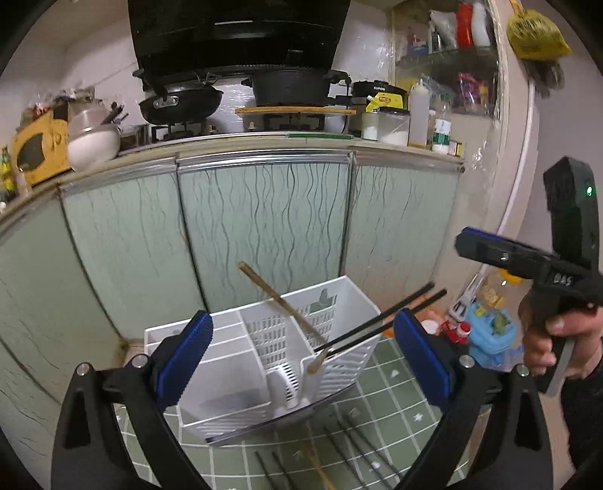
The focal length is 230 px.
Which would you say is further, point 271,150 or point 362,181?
point 362,181

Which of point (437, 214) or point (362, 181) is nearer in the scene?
point (362, 181)

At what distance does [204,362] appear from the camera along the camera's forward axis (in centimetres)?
16.8

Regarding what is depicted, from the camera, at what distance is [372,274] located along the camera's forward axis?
2.521 feet

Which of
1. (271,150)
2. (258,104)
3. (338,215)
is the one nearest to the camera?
(271,150)

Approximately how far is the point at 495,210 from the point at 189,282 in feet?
3.315

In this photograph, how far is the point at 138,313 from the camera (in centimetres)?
67.8

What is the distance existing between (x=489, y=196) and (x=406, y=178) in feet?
0.987

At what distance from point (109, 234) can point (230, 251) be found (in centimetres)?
39.6

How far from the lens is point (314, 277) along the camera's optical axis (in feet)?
2.434

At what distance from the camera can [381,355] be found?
382 mm

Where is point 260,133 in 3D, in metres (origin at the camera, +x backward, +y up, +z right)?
(-0.567, 0.319, -0.113)

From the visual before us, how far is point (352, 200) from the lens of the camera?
2.030 feet

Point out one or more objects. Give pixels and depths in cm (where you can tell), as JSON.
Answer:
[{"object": "wok", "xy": [181, 101], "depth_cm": 54.7}, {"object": "green grid mat", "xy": [384, 414], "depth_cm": 27.8}, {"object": "pot", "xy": [290, 88], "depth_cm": 63.0}, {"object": "wooden chopstick", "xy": [280, 302], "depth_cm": 22.8}, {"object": "white plastic utensil caddy", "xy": [264, 361]}]

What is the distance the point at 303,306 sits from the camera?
272 millimetres

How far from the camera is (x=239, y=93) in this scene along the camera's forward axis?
875 mm

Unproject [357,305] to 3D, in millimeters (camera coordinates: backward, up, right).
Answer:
(-262, -65, 66)

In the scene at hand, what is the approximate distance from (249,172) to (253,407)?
500 millimetres
